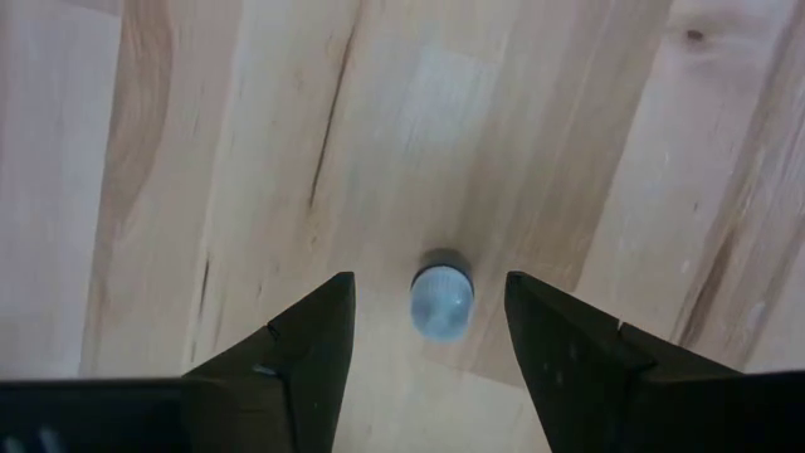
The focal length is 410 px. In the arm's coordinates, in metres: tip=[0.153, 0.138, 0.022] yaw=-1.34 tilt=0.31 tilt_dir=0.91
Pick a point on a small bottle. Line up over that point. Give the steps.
Small bottle: pixel (443, 295)
Going straight down, the gripper lands at: (440, 296)
Error right in the image: about 0.001 m
Error up in the image: about 0.003 m
Image right, in the arm's axes = (cos(yaw), sin(yaw)) = (cos(-1.34), sin(-1.34)) = (0.229, -0.973)
Image up, in the arm's axes = (-sin(yaw), cos(yaw)) = (0.973, 0.229)
Move = error right * image right + error up * image up = 0.001 * (0.229, -0.973) + 0.003 * (0.973, 0.229) = (0.003, 0.000) m
New position = tip + move = (0.153, 0.138) + (0.003, 0.000) = (0.156, 0.138) m
Length of the move = sqrt(0.003^2 + 0.000^2) = 0.003 m
Lined up before moving (within 0.02 m)? 0.003 < 0.02, so yes
